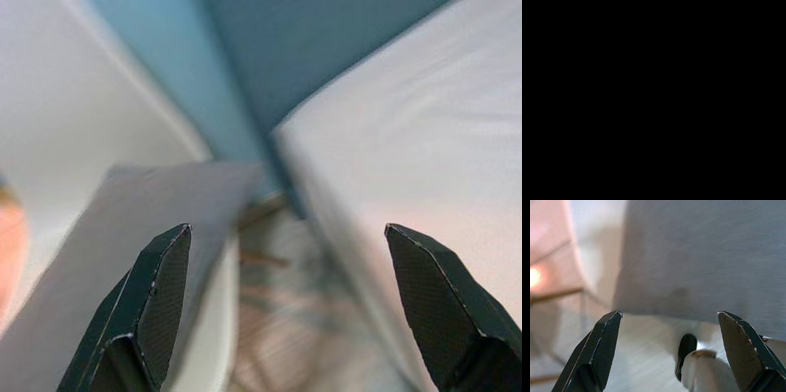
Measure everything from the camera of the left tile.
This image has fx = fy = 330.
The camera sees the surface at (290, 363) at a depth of 771 millimetres.
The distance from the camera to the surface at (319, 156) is 475 millimetres.
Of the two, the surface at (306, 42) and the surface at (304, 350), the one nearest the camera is the surface at (306, 42).
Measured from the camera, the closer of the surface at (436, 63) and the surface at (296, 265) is the surface at (436, 63).
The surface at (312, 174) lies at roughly 472 millimetres from the camera.
